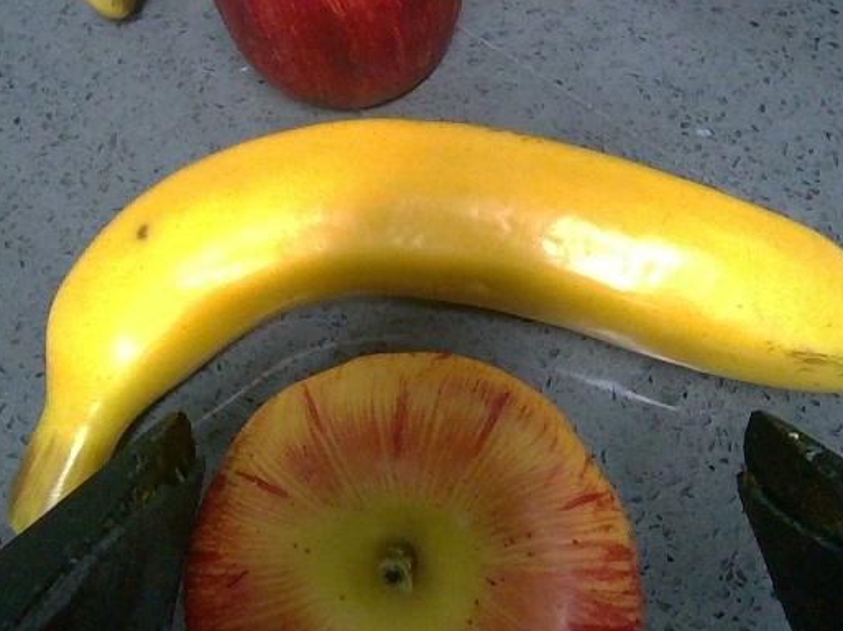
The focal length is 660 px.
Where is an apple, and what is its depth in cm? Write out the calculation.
Position in the image: (408, 511)
Edges: (201, 511), (623, 511)
Span in the image = 623 - 201 = 422 px
True span ≈ 5.9 cm
Depth = focal length * true span / span in the image = 660 * 5.9 / 422 = 9.2 cm
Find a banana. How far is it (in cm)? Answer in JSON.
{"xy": [608, 248], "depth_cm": 13.2}
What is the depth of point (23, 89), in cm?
19.9
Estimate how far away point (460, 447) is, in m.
0.090
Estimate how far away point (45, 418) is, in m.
0.142
